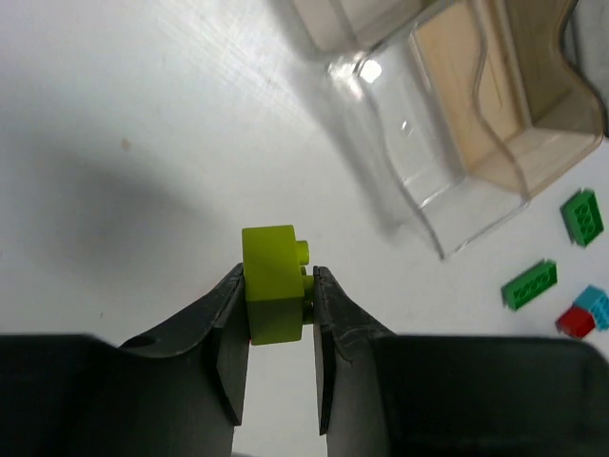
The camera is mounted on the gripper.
Operator: How much left-right adjustment before the fingers are lined up with the yellow-green lego? Use a full sentence.
Robot: The side offset from the fingertips to the yellow-green lego works out to 0.1 cm left.
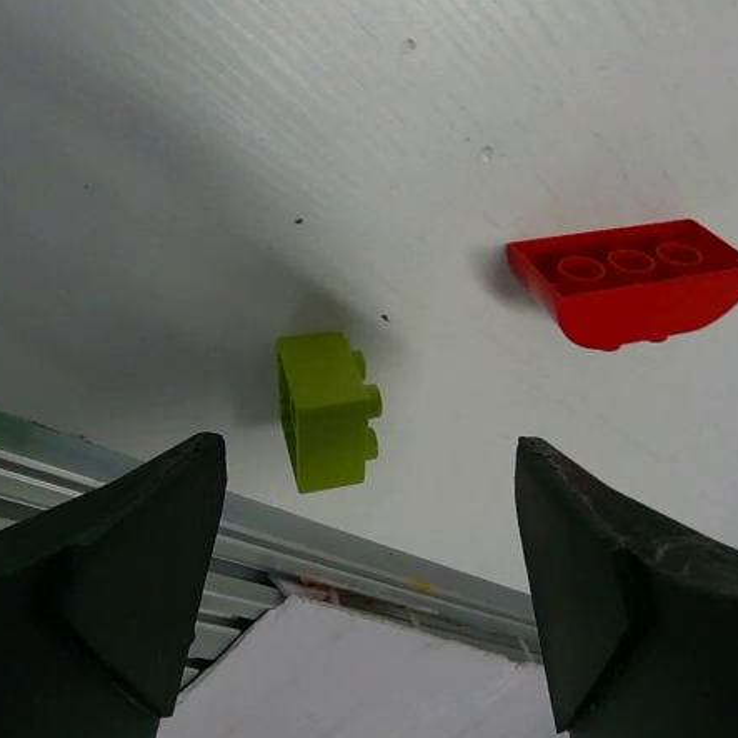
Operator: How much left-right adjustment before the fingers are lined up with the red lego near 653,282? Use a full sentence.
Robot: The side offset from the fingertips to the red lego near 653,282 works out to 7.5 cm right.
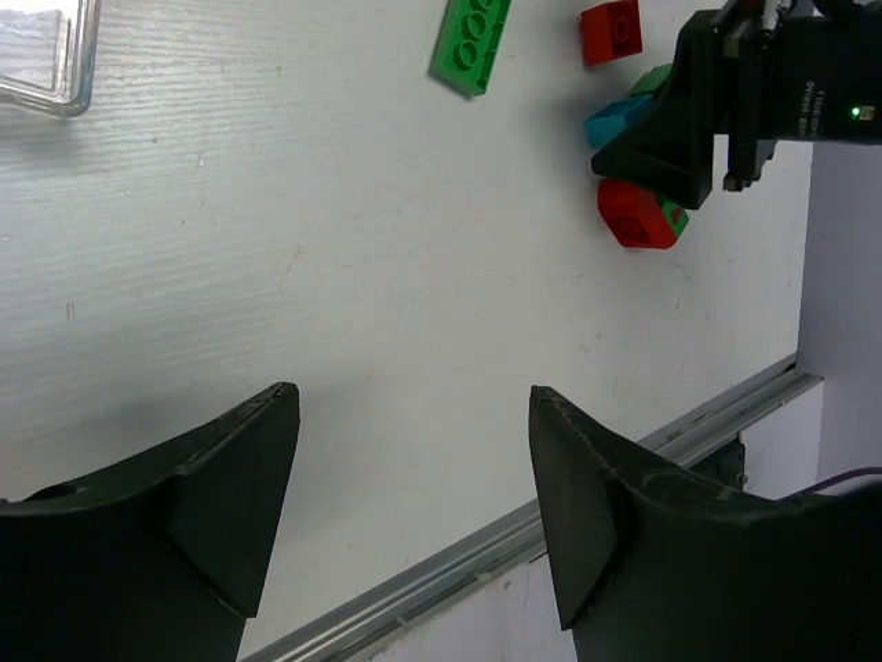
Operator: How much left-right adjustment before the fingers are lined up with the red lego near 611,26? Use a full sentence.
Robot: The side offset from the fingertips to the red lego near 611,26 works out to 11.5 cm right.
